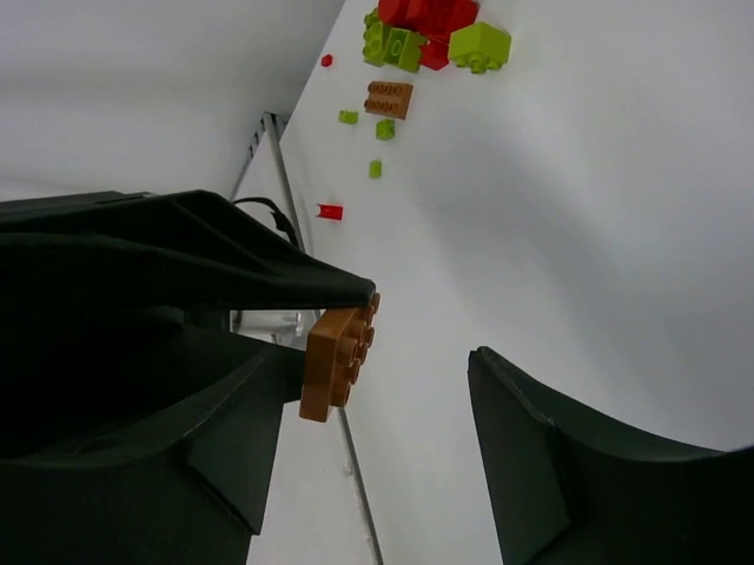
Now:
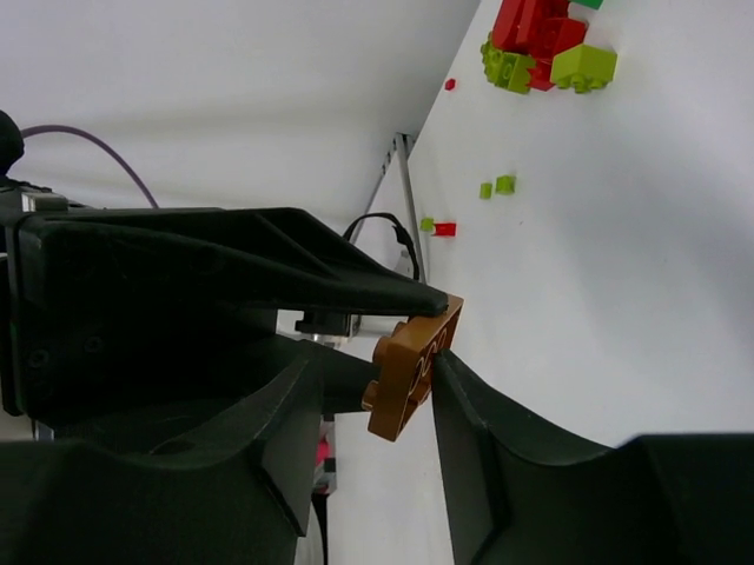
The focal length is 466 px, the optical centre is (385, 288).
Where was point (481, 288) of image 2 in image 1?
[375, 272]
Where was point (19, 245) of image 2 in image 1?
moved
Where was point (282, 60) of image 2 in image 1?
[125, 15]
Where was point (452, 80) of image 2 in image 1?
[329, 56]
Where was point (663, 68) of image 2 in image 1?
[558, 52]
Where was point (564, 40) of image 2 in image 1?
[459, 18]
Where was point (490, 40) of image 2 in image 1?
[376, 14]
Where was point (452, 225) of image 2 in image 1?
[339, 208]
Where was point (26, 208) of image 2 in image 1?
moved
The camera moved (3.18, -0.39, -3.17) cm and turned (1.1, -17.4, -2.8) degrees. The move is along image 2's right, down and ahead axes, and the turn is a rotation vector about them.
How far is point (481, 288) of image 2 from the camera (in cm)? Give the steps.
In image 1: (375, 272)
Lens distortion: small
With the camera's turn undone = (375, 272) rotated by (-1.1, 17.4, 2.8) degrees = (521, 284)
Disparity in x = 521 - 481 = 40 px
Pixels from centre = 521 - 385 = 136 px
Depth = (focal length × move right - pixels from centre × move ahead) / disparity = (466 × 3.18 - 136 × (-3.17)) / 40 = (1481.88 - (-431.12)) / 40 = 1913 / 40 = 47.8 cm
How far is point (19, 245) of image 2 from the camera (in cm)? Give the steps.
In image 1: it moved, so can't triangulate
Depth ≈ 11.9 cm
